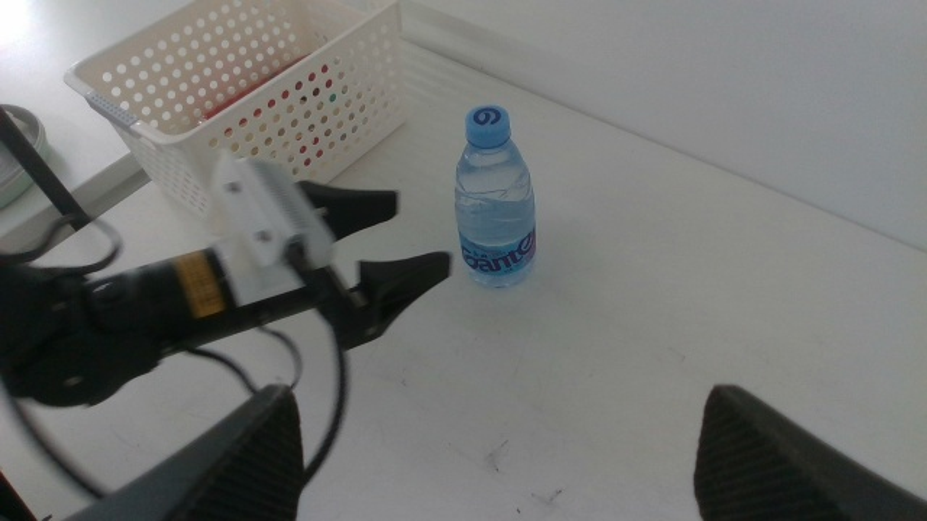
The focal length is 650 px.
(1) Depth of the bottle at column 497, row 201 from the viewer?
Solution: It's 49.2 cm away.
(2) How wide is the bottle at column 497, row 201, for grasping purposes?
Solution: Around 6.1 cm across.
